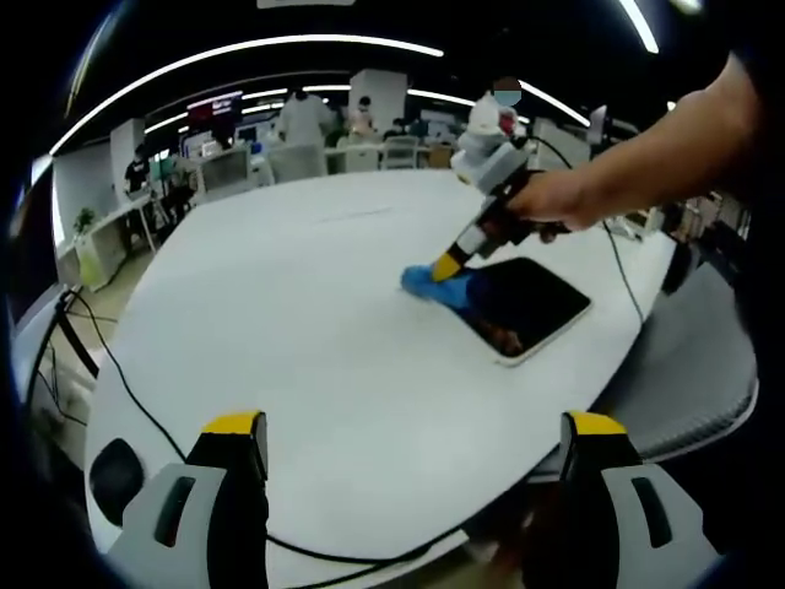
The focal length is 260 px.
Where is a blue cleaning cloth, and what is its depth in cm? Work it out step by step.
Location: (450, 293)
Endpoints: (402, 283), (466, 291)
Span in pixels = √((466 − 402)² + (291 − 283)²) = 64 px
Physical span ≈ 8.3 cm
Distance from the camera = focal length × physical span ÷ span in pixels = 260 × 8.3 ÷ 64 = 33.7 cm
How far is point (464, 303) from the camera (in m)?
0.318
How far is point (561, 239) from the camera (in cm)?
56.6
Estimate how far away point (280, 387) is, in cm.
21.4
